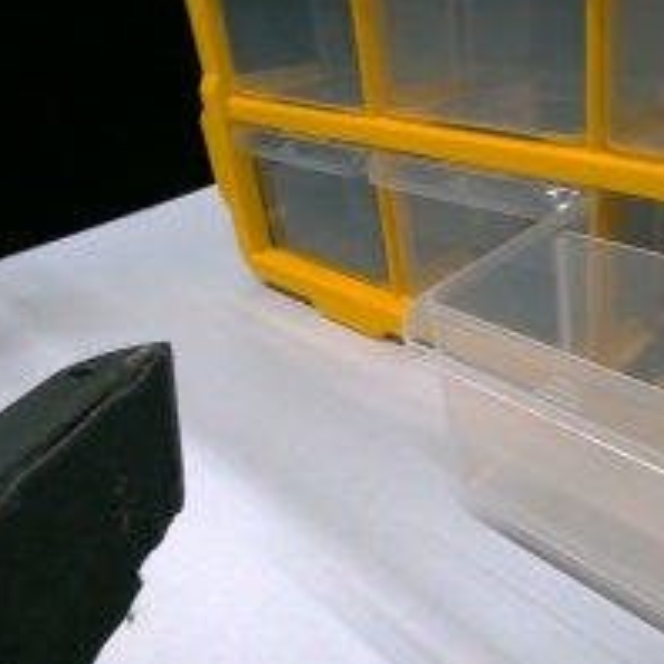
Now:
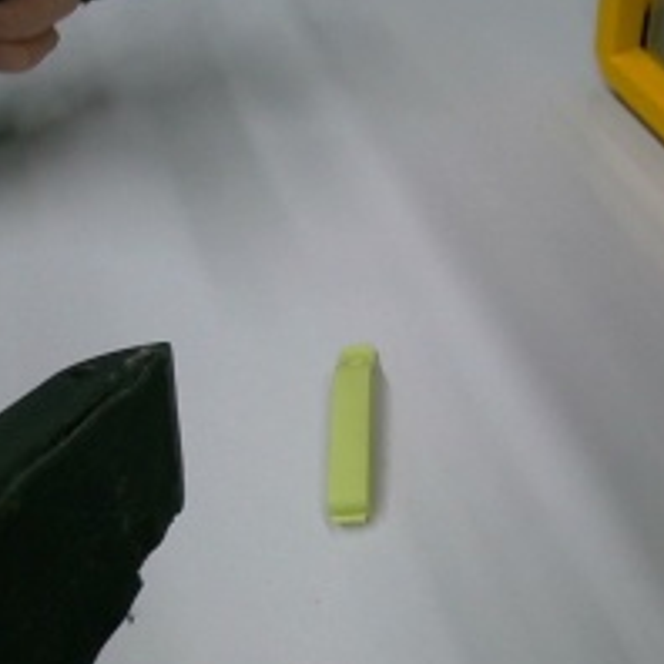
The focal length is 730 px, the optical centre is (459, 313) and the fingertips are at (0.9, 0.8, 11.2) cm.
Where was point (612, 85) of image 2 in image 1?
[263, 278]
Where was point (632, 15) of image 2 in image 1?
[259, 228]
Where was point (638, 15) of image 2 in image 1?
[264, 227]
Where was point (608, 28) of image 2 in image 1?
[245, 240]
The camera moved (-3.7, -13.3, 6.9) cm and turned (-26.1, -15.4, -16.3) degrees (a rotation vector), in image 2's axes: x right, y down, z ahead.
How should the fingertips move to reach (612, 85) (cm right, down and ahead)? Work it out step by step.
Match in image 1: (263, 278)
Lens distortion: small
With the camera's turn undone = (263, 278) rotated by (26.1, 15.4, 16.3) degrees = (522, -113)
Disparity in y = -113 - 85 = -198 px
Pixels from centre = -113 - 313 = -426 px
Depth = (focal length * move down - pixels from centre * move ahead) / disparity = (730 * (-13.3) - (-426) * 6.9) / (-198) = (-9709 - (-2939.4)) / (-198) = -6769.6 / (-198) = 34.2 cm
Right of the camera = (x - centre x) * depth / focal length = (612 - 459) * 34.2 / 730 = 7.2 cm
Down from the camera = (y - centre y) * depth / focal length = (85 - 313) * 34.2 / 730 = -10.7 cm
Offset = (right, down, depth) - fingertips = (7.2, -10.7, 34.2) - (0.9, 0.8, 11.2) = (6.3, -11.5, 23.0) cm
Between the fingers? no
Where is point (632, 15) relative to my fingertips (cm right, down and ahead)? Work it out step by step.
Match in image 1: (259, 228)
Lens distortion: small
With the camera's turn undone = (259, 228) rotated by (26.1, 15.4, 16.3) degrees = (532, -179)
Disparity in y = -179 - 15 = -194 px
Pixels from centre = -179 - 313 = -492 px
Depth = (focal length * move down - pixels from centre * move ahead) / disparity = (730 * (-13.3) - (-492) * 6.9) / (-194) = (-9709 - (-3394.8)) / (-194) = -6314.2 / (-194) = 32.5 cm
Right of the camera = (x - centre x) * depth / focal length = (632 - 459) * 32.5 / 730 = 7.7 cm
Down from the camera = (y - centre y) * depth / focal length = (15 - 313) * 32.5 / 730 = -13.3 cm
Offset = (right, down, depth) - fingertips = (7.7, -13.3, 32.5) - (0.9, 0.8, 11.2) = (6.8, -14.1, 21.3) cm
Between the fingers? no
